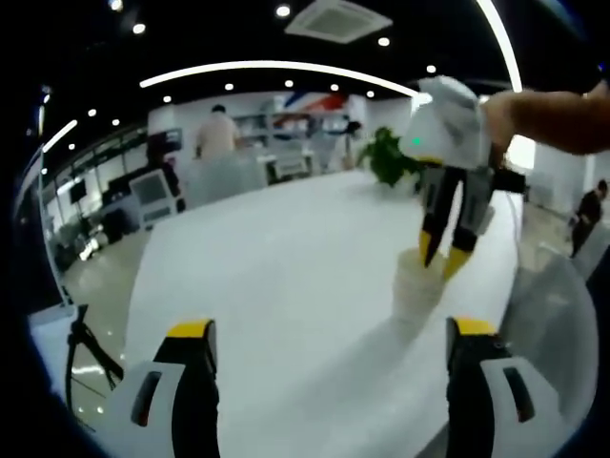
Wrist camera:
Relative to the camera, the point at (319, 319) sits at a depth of 315 millimeters.
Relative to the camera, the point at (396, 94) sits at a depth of 5057 millimeters.
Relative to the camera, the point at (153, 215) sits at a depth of 1453 millimeters.
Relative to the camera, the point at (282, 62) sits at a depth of 2612 millimeters.
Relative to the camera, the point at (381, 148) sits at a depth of 752 millimeters.
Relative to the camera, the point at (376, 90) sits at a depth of 5381 millimeters.
